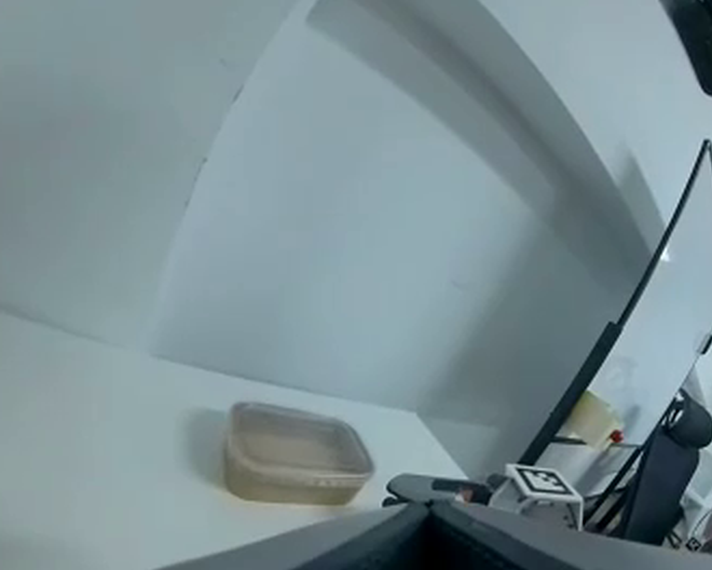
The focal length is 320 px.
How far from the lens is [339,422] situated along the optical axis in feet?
1.307

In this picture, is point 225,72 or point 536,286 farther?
point 536,286

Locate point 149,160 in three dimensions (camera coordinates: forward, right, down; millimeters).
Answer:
(367, -245, -152)

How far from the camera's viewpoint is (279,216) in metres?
0.619

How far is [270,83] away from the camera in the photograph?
1.791ft

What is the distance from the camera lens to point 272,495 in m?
0.275

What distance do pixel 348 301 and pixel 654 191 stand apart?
3.109 ft

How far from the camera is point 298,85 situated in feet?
1.842

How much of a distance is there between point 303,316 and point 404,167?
0.372m

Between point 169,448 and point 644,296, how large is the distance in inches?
36.29

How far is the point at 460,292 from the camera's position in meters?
0.804

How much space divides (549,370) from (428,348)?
594mm

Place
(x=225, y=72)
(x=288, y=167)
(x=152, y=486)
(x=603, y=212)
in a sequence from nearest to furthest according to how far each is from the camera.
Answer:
(x=152, y=486), (x=225, y=72), (x=288, y=167), (x=603, y=212)

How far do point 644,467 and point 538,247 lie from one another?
747 millimetres

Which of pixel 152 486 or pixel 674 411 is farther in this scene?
pixel 674 411

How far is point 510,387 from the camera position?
39.17 inches

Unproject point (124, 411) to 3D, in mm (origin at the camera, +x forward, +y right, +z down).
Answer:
(306, -254, 123)

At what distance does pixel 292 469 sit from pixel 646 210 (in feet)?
3.588

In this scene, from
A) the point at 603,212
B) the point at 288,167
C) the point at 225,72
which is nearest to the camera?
the point at 225,72

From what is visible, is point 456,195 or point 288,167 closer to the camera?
point 288,167

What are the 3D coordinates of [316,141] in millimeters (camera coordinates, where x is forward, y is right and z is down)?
(601, -77, -264)

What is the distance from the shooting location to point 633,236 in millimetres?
821

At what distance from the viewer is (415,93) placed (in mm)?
627
